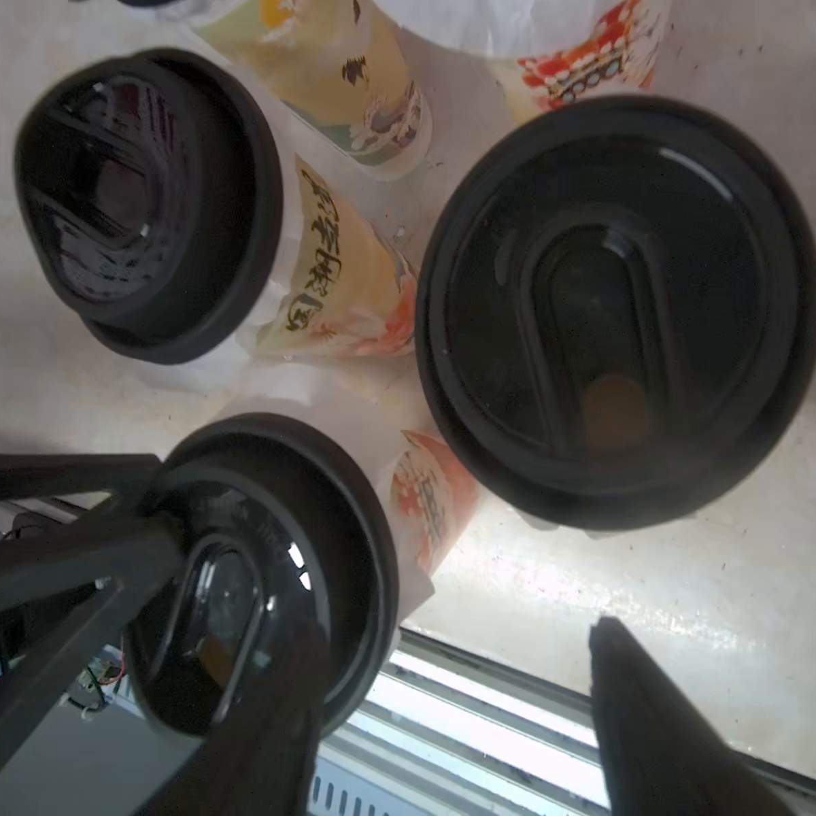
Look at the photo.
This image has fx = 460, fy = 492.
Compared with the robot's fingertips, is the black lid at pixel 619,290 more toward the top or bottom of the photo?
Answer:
Top
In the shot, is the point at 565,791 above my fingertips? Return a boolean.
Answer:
False
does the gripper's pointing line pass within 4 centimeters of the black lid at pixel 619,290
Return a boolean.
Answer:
False
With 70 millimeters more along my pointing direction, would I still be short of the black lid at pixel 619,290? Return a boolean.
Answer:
False
